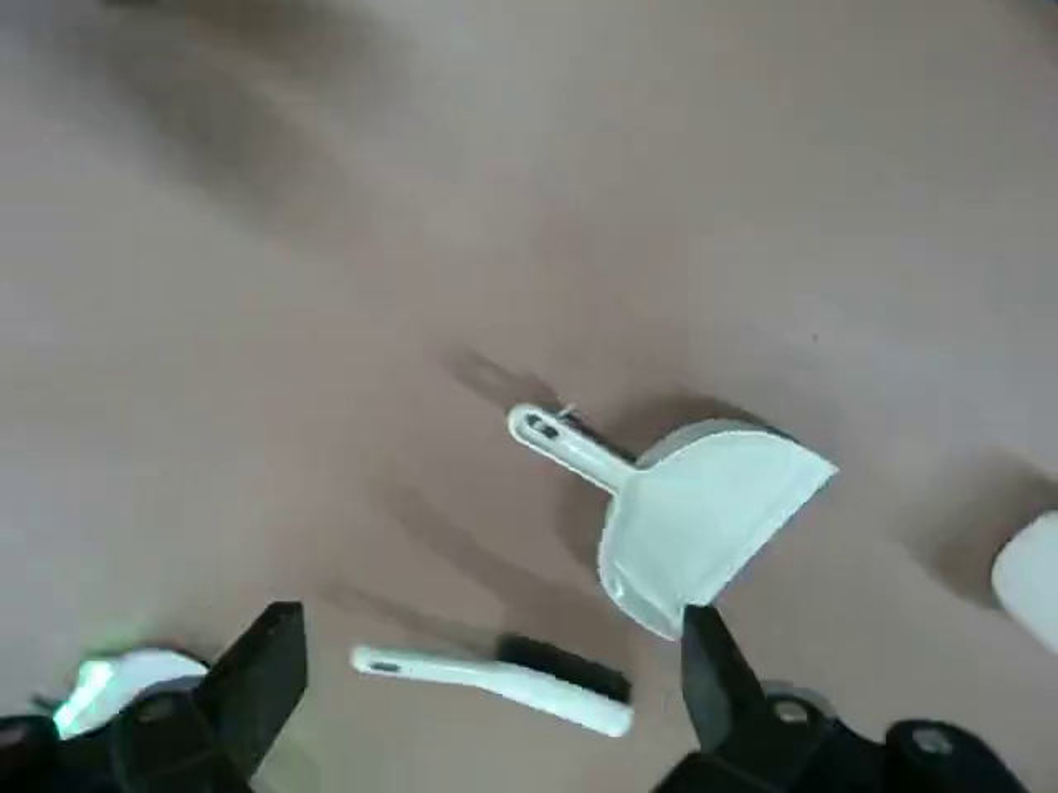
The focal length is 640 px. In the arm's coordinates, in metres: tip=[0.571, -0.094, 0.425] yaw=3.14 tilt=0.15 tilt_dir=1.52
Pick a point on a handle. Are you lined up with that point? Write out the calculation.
Handle: pixel (534, 428)
Where the gripper would land: (534, 331)
Offset right in the image ≈ 0.001 m
Offset up in the image ≈ -0.075 m
Image right, in the arm's axes = (cos(yaw), sin(yaw)) = (cos(3.14), sin(3.14)) = (-1.000, 0.002)
Image up, in the arm's axes = (-sin(yaw), cos(yaw)) = (-0.002, -1.000)
Move = offset right · image right + offset up · image up = 0.001 · (-1.000, 0.002) + (-0.075) · (-0.002, -1.000) = (-0.001, 0.075) m
Target = tip + move = (0.571, -0.094) + (-0.001, 0.075) = (0.570, -0.019) m
Length of the move = √((-0.001)² + 0.075²) = 0.075 m
Lined up (within 0.02 m)? 0.075 ≥ 0.02, so no
